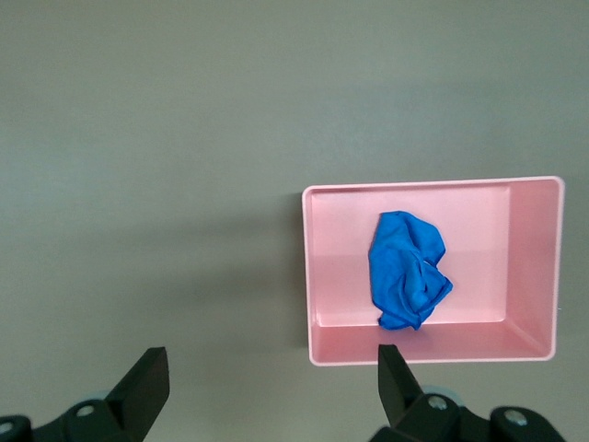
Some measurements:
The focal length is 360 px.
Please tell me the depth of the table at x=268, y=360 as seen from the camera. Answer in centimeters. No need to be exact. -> 58
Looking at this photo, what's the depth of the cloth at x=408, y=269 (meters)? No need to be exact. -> 0.51
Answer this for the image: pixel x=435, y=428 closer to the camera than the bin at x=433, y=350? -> yes
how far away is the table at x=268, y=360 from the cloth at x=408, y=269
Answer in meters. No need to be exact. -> 0.27
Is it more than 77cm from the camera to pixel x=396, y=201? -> no
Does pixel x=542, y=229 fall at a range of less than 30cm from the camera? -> no
